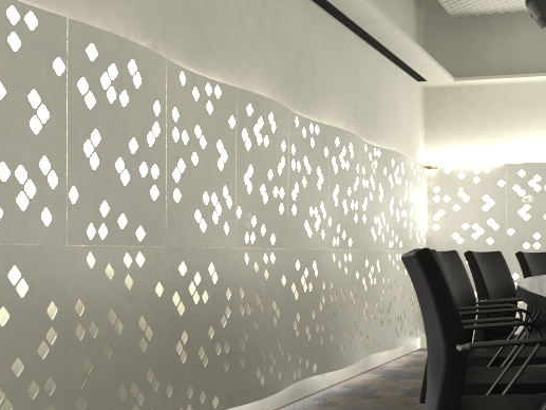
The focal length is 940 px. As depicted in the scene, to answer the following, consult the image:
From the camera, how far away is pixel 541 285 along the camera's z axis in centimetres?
256

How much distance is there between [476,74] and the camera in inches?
283

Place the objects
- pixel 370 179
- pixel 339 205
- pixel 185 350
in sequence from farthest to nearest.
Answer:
pixel 370 179
pixel 339 205
pixel 185 350

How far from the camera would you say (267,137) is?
412cm

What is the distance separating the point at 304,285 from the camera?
475 cm

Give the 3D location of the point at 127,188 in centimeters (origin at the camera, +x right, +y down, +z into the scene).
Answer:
(-47, -5, 305)

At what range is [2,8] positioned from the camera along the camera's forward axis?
2.50 m

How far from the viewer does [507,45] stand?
713 centimetres

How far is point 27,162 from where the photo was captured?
2537mm

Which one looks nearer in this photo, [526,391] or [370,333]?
[526,391]

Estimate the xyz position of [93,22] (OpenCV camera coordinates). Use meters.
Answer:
(-0.56, -0.56, 2.98)

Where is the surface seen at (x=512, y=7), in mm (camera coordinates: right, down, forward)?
(1710, -1399, 6753)

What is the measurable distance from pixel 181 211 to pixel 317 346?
1.67 m

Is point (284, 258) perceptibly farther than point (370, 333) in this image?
No

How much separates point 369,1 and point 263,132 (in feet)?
3.98

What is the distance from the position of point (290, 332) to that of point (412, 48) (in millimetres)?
2328

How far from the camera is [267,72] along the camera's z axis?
4.32m

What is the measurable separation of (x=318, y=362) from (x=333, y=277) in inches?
19.3

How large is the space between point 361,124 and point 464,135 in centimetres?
175

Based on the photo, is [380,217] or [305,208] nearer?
[305,208]

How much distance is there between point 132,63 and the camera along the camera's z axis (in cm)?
319

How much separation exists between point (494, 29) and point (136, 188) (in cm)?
476

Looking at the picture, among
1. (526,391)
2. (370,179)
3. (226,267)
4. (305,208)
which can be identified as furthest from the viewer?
(370,179)
